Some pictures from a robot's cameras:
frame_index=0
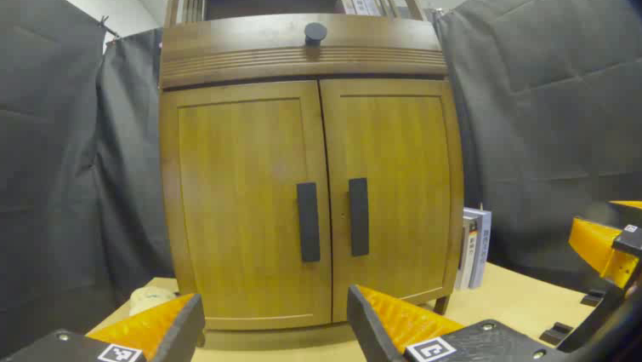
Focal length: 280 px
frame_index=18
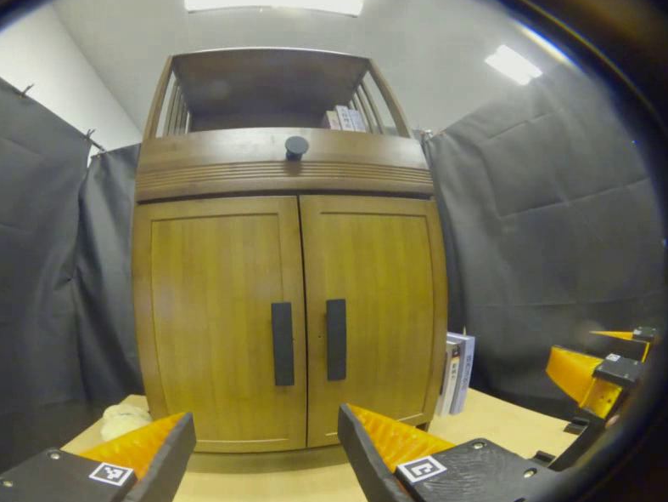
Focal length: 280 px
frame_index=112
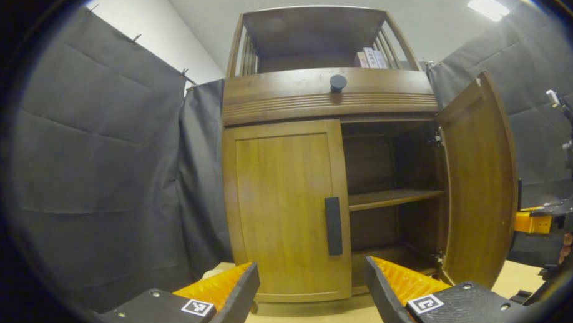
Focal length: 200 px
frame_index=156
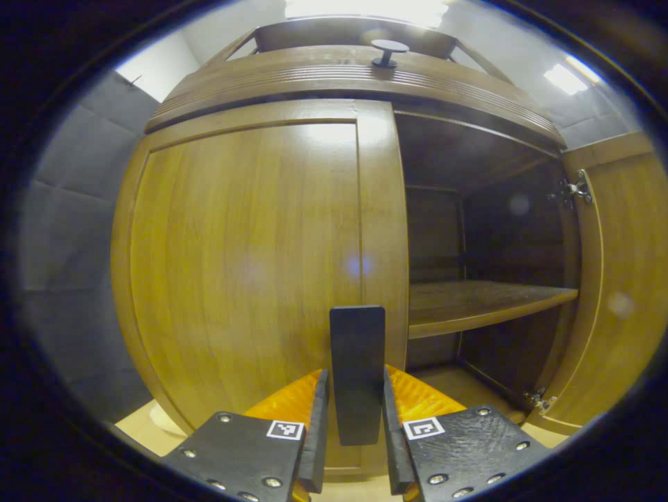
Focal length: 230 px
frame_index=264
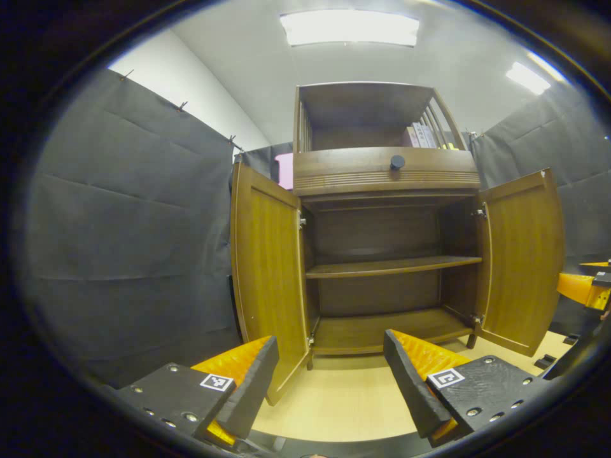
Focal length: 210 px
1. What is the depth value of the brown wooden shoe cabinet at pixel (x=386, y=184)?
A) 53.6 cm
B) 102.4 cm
A) 53.6 cm
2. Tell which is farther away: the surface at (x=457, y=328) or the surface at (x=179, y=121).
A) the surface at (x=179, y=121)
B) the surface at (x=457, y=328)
A) the surface at (x=179, y=121)
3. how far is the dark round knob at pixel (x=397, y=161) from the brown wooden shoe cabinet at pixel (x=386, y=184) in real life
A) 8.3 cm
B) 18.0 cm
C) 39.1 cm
A) 8.3 cm
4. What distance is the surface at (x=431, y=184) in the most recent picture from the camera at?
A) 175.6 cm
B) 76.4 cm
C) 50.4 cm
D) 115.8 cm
C) 50.4 cm
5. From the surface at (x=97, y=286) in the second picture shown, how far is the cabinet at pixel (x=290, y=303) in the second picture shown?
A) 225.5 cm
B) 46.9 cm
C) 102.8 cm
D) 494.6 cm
C) 102.8 cm
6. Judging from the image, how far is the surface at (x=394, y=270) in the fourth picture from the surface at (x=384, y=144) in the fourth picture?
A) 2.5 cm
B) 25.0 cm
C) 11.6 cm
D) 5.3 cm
C) 11.6 cm
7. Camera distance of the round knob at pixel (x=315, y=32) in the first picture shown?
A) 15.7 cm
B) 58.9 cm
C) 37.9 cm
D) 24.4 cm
C) 37.9 cm
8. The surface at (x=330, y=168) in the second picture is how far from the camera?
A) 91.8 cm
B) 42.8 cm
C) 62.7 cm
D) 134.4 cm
B) 42.8 cm
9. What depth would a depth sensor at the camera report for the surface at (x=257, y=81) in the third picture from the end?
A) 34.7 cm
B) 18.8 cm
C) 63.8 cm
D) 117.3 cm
A) 34.7 cm
